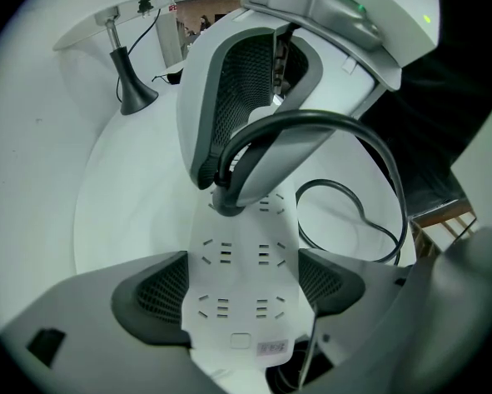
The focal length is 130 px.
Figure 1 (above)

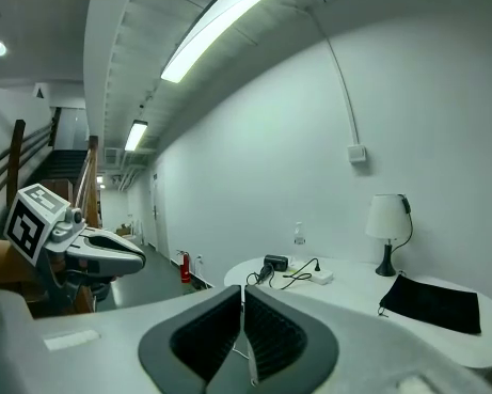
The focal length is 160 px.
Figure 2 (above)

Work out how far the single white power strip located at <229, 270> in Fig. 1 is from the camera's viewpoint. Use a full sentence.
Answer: The picture puts the single white power strip located at <229, 270> in Fig. 1 at a depth of 0.082 meters.
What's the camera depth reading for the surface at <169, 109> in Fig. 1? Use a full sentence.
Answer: Measured from the camera, the surface at <169, 109> in Fig. 1 is 0.186 meters away.
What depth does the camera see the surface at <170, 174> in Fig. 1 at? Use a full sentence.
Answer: Measured from the camera, the surface at <170, 174> in Fig. 1 is 0.139 meters away.
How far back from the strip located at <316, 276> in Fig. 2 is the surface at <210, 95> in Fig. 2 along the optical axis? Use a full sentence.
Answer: The camera's distance to the surface at <210, 95> in Fig. 2 is greater than its distance to the strip located at <316, 276> in Fig. 2 by 1.071 meters.
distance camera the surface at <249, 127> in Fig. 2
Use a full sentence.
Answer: The distance from the camera to the surface at <249, 127> in Fig. 2 is 1.279 meters.
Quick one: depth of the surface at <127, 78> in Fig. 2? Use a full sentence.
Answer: Seen from the camera, the surface at <127, 78> in Fig. 2 lies at a depth of 1.341 meters.
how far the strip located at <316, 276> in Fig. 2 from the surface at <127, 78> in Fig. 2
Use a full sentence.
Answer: In the real scene, the strip located at <316, 276> in Fig. 2 and the surface at <127, 78> in Fig. 2 are separated by 2.433 meters, point to point.
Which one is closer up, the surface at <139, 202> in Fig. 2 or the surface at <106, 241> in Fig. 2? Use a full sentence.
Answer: Looking at the surface at <139, 202> in Fig. 2 and the surface at <106, 241> in Fig. 2, what sits nearer the lens is the surface at <106, 241> in Fig. 2.
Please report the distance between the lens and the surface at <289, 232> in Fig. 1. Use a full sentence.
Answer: The distance between the lens and the surface at <289, 232> in Fig. 1 is 0.094 meters.
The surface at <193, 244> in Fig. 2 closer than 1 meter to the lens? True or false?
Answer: false
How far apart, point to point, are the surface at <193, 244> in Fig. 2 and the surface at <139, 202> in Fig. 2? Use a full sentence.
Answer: Measured point to point, the surface at <193, 244> in Fig. 2 and the surface at <139, 202> in Fig. 2 are 3.826 meters apart.
